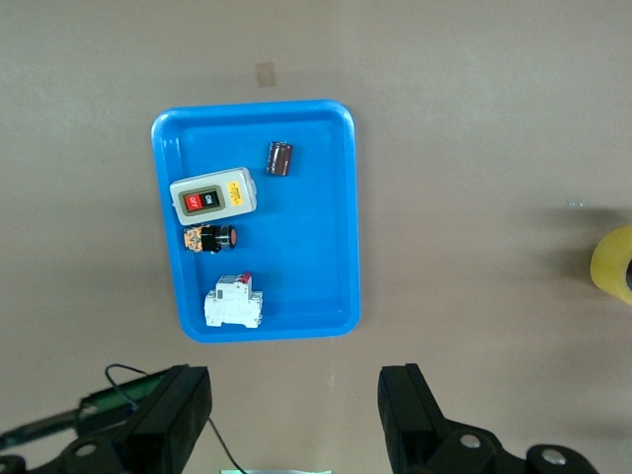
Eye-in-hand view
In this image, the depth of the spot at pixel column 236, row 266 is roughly 22.4 in.
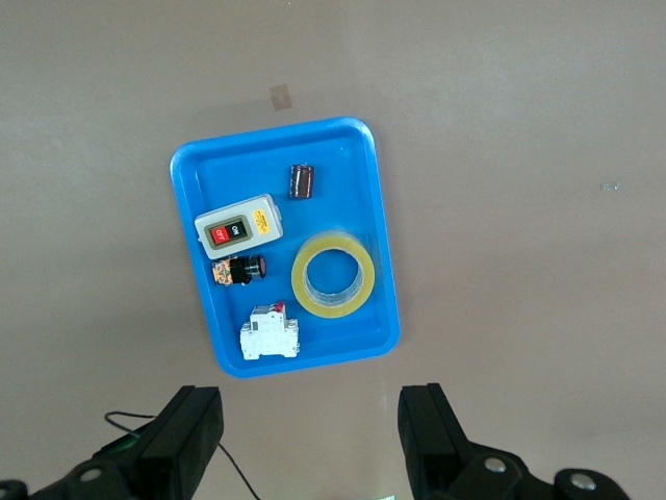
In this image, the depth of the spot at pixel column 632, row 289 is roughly 23.9 in.
